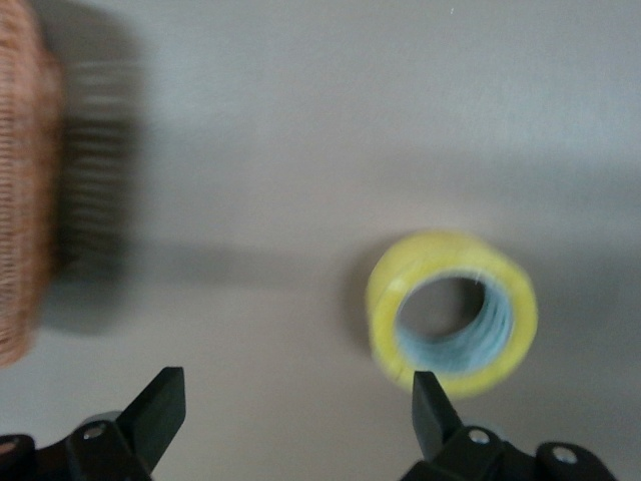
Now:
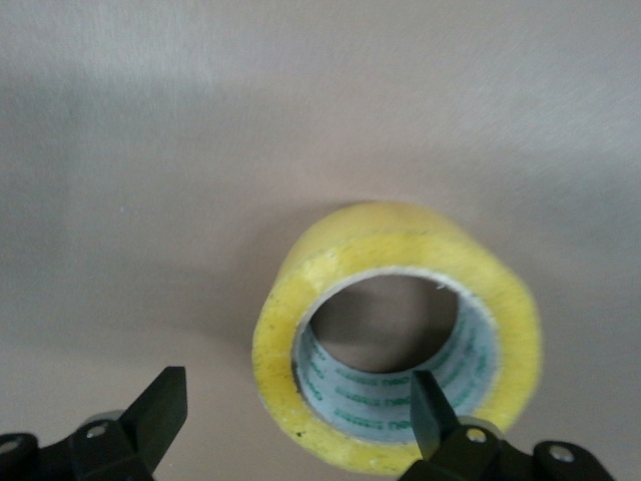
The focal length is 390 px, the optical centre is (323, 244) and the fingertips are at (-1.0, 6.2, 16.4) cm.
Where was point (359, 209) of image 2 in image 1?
[419, 237]
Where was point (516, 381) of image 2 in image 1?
[522, 334]
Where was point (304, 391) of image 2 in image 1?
[401, 357]
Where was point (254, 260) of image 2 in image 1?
[356, 278]
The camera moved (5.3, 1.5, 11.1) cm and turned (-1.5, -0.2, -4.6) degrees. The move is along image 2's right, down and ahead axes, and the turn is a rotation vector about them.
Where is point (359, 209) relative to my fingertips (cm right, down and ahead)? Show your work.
In image 1: (419, 237)
Lens distortion: small
With the camera's turn undone = (419, 237) rotated by (1.5, 0.2, 4.6) degrees = (421, 235)
Parallax in x = 421 - 359 = 62 px
Pixels from centre = 421 - 323 = 98 px
Depth = (focal length · move right - pixels from centre · move ahead) / parallax = (390 · 5.3 - 98 · 11.1) / 62 = (2067 - 1087.8) / 62 = 979.2 / 62 = 15.8 cm
Right of the camera = (x - centre x) · depth / focal length = (359 - 323) · 15.8 / 390 = 1.5 cm
Down from the camera = (y - centre y) · depth / focal length = (209 - 244) · 15.8 / 390 = -1.4 cm
Offset = (right, down, depth) - fingertips = (1.5, -1.4, 15.8) - (-1.0, 6.2, 16.4) = (2.5, -7.6, -0.6) cm
Would closing now pinch that exact spot? no
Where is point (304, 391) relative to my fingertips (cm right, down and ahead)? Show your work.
In image 1: (401, 357)
Lens distortion: small
With the camera's turn undone = (401, 357) rotated by (1.5, 0.2, 4.6) degrees = (393, 352)
Parallax in x = 393 - 304 = 89 px
Pixels from centre = 393 - 323 = 70 px
Depth = (focal length · move right - pixels from centre · move ahead) / parallax = (390 · 5.3 - 70 · 11.1) / 89 = (2067 - 777) / 89 = 1290 / 89 = 14.5 cm
Right of the camera = (x - centre x) · depth / focal length = (304 - 323) · 14.5 / 390 = -0.7 cm
Down from the camera = (y - centre y) · depth / focal length = (391 - 244) · 14.5 / 390 = 5.5 cm
Offset = (right, down, depth) - fingertips = (-0.7, 5.5, 14.5) - (-1.0, 6.2, 16.4) = (0.3, -0.7, -1.9) cm
Would closing now pinch that exact spot? yes
